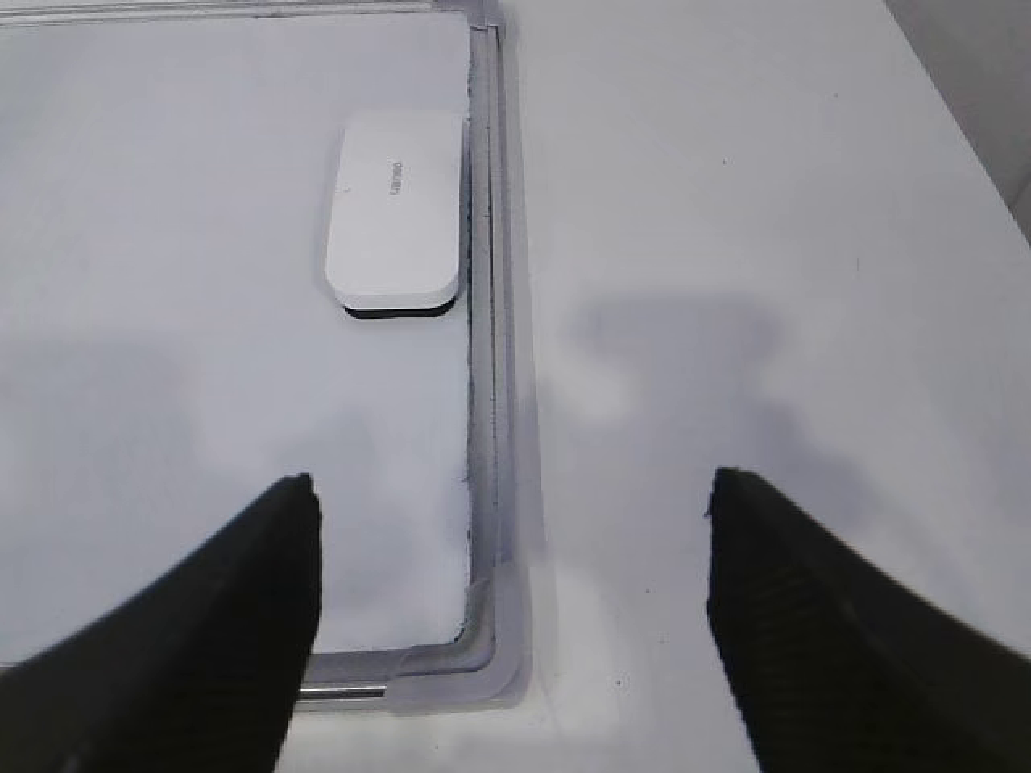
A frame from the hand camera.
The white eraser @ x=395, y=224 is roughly 62 millimetres across.
